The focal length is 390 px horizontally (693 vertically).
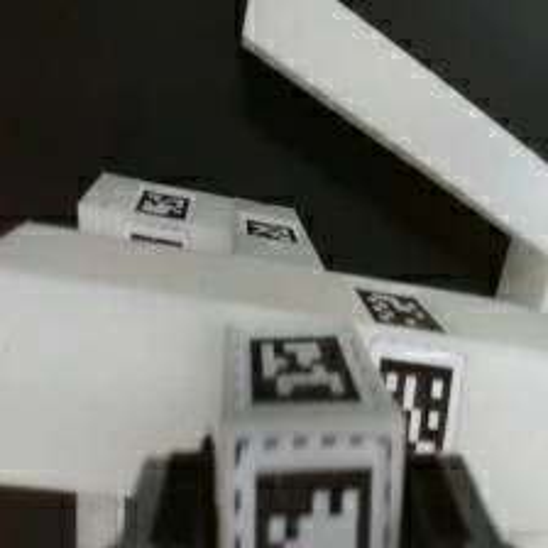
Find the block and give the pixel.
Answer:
[307,417]

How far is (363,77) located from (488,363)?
84 millimetres

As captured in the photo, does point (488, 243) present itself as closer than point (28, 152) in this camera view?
No

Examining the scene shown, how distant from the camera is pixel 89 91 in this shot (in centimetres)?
17.6

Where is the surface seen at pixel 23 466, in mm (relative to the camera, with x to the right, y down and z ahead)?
(-62, 27, 94)

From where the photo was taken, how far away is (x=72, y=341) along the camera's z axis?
0.301 ft

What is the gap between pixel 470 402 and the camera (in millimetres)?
99

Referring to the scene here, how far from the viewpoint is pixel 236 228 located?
145mm

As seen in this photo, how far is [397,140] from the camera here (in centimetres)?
16.2

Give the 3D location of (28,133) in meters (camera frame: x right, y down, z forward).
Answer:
(-0.114, -0.035, 0.176)

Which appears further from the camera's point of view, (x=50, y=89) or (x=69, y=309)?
(x=50, y=89)

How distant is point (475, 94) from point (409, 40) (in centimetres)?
3.8

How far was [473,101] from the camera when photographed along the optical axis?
19.4cm

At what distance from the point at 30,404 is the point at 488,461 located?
0.115 m

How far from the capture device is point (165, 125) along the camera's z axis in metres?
0.181

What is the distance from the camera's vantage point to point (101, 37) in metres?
0.174

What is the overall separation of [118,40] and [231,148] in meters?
0.056

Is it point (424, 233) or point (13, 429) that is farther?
point (424, 233)
